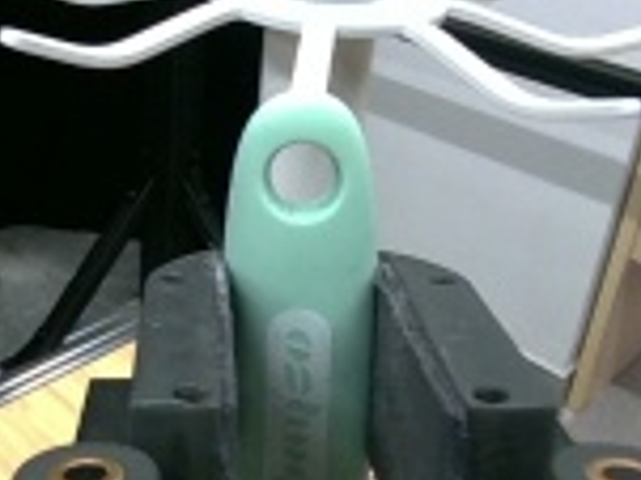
Measured from the camera, the farther of the point at <193, 329> and the point at <312, 456> is the point at <312, 456>.
The camera is separated from the point at <439, 244> by 1.73 metres.
The distance between the lens and the point at <558, 358> is 1.66 metres.
Measured from the camera, the point at <82, 108> is 1.85 metres away.
The straight-line distance between the point at <312, 456> and the point at <553, 312> is 1.57 metres.
Measured in 3D, the distance from the point at <439, 244> to the point at <558, 358> is 0.29 metres.
